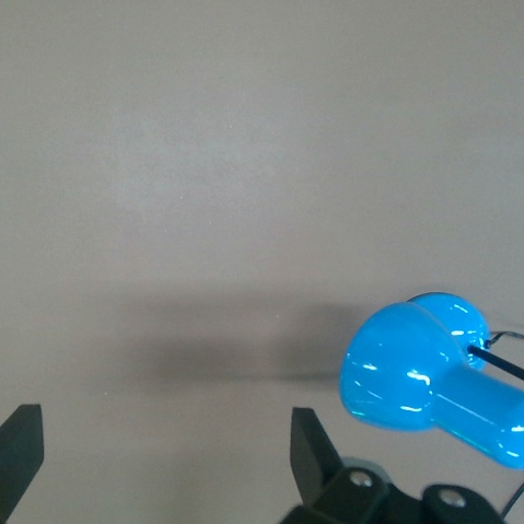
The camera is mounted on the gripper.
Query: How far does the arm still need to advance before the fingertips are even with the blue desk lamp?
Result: Approximately 0.156 metres.
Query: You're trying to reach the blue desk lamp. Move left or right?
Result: I'd say right.
